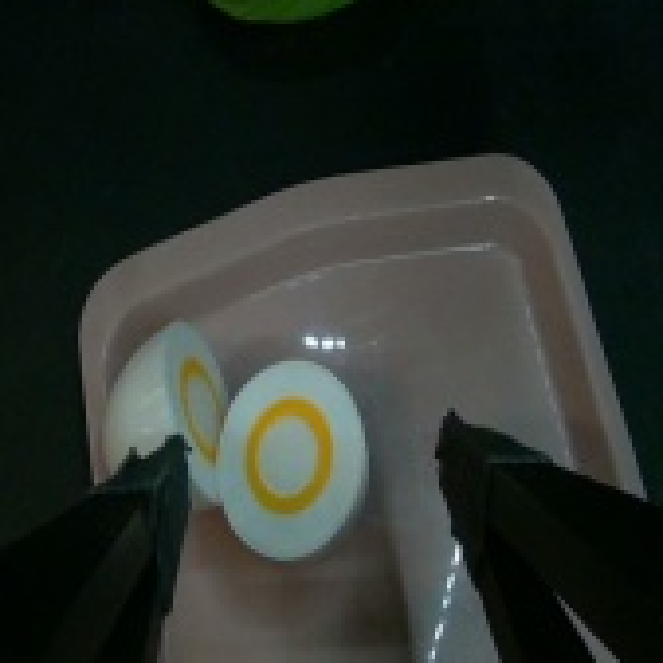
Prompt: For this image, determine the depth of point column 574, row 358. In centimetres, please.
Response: 18.7cm

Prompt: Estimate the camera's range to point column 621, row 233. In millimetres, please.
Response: 208mm

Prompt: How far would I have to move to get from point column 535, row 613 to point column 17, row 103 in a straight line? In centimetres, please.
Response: 19.5cm

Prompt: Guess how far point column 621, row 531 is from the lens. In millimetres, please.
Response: 92mm

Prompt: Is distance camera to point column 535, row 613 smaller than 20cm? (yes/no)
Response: yes

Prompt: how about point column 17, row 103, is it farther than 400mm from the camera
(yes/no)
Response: no

